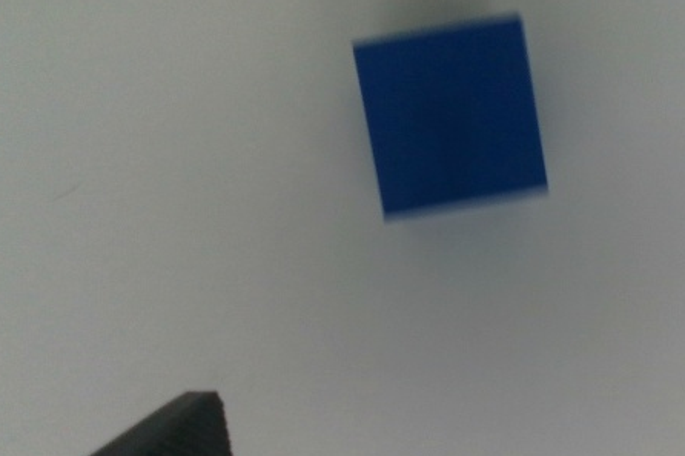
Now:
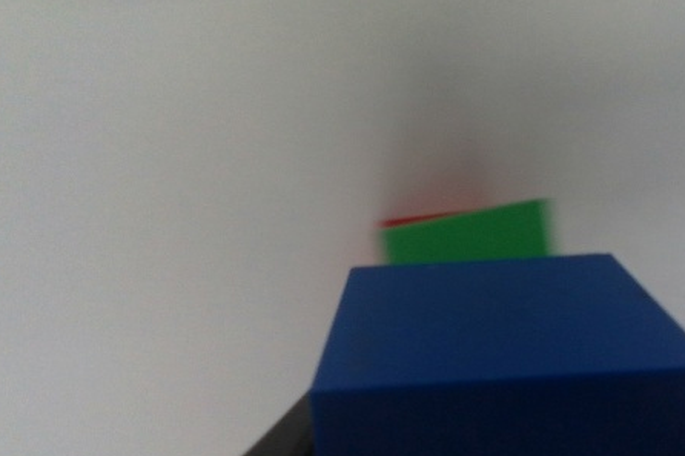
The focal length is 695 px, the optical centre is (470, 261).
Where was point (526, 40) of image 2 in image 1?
out of view
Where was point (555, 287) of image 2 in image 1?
moved
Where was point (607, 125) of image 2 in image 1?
out of view
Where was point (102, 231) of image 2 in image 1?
out of view
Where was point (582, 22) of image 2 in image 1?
out of view
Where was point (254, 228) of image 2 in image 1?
out of view
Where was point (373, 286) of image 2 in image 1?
moved
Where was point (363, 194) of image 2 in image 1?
out of view
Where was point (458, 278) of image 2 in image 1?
moved
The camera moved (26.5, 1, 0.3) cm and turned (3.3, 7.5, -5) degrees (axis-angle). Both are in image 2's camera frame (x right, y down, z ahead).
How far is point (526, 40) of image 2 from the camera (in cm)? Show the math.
Match in image 1: out of view, so can't triangulate
Estimated depth ≈ 29.8 cm
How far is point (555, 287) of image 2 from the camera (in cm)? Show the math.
Match in image 1: it moved, so can't triangulate
Estimated depth ≈ 13.4 cm
